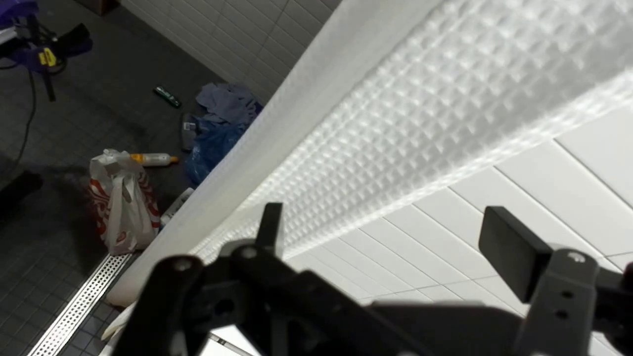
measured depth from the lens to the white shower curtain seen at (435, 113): 17.0 centimetres
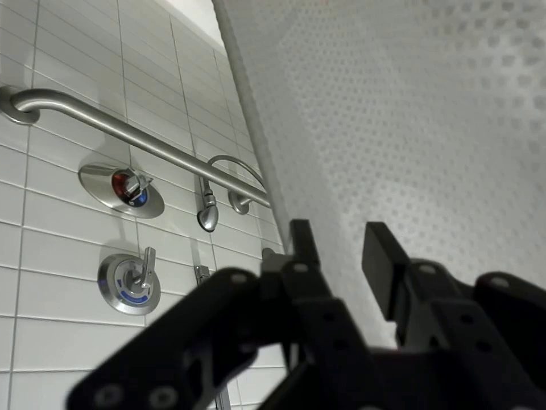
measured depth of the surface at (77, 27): 102.6 centimetres
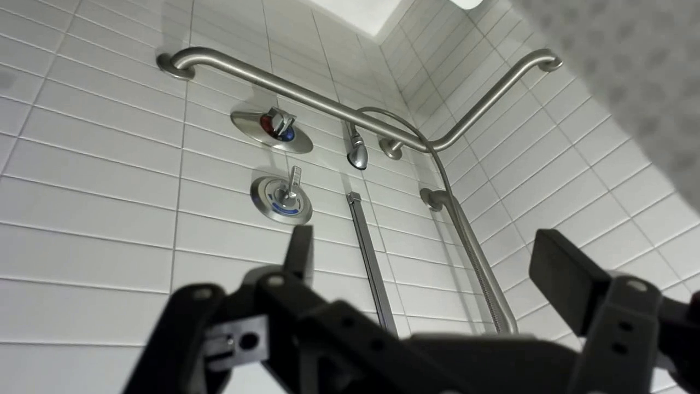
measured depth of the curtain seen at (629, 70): 83.3 centimetres
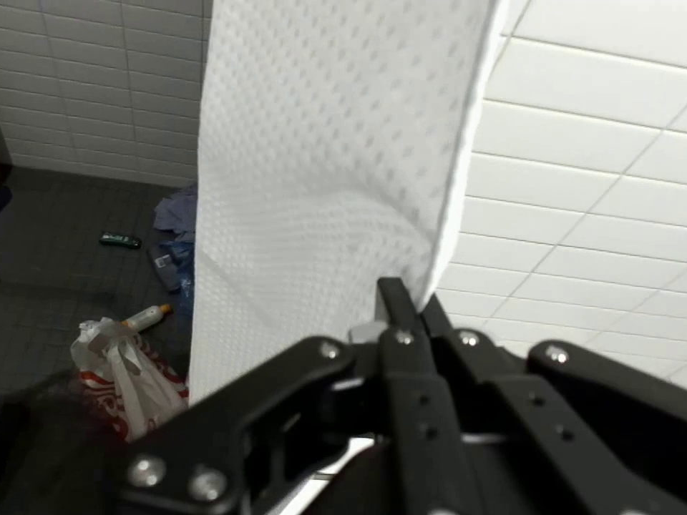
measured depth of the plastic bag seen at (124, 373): 122.0 centimetres
